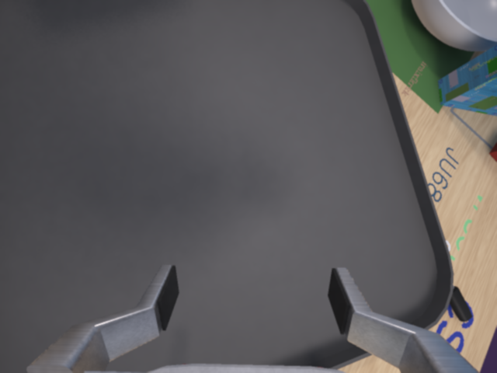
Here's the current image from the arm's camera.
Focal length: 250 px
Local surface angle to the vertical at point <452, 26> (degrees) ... 7
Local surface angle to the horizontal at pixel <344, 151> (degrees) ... 0
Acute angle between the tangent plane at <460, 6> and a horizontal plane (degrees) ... 0
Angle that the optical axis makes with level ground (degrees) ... 73
